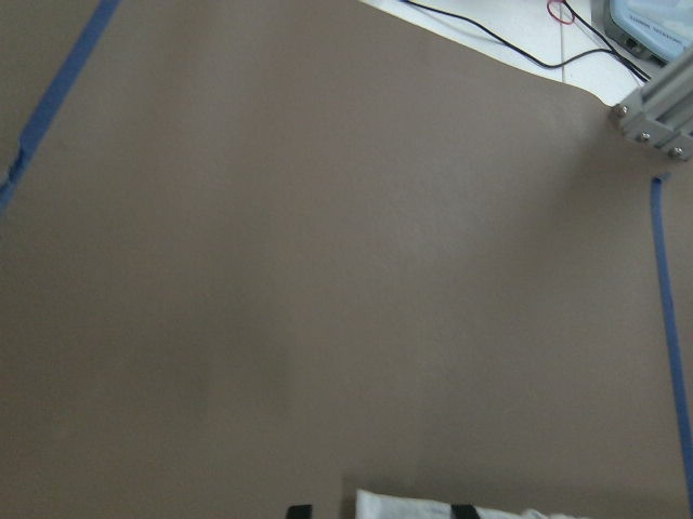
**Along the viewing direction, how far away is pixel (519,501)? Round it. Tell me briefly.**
Roughly 10 in.

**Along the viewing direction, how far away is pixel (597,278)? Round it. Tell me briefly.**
Roughly 13 in.

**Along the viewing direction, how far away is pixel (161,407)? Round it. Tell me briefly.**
Roughly 9 in.

